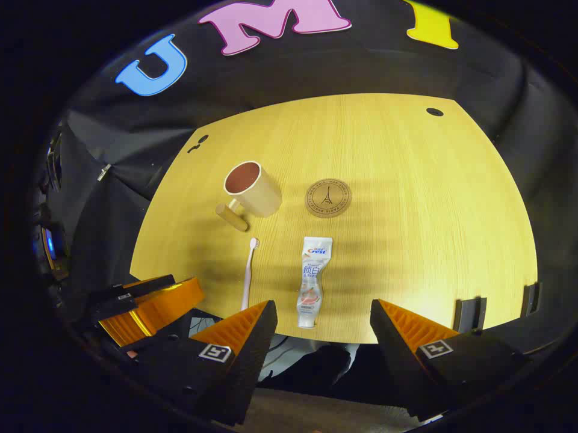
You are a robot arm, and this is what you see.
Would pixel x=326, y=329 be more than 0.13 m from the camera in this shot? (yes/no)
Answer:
Yes.
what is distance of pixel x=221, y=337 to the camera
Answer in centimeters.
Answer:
About 8.6 cm from the camera.
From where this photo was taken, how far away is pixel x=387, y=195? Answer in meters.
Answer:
It's roughly 0.322 m from the lens.
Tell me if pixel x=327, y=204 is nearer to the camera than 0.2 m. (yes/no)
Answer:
No.
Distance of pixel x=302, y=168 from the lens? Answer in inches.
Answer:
16.9 in from the camera.
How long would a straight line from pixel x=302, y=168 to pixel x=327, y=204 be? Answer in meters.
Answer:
About 0.129 m, straight-line.
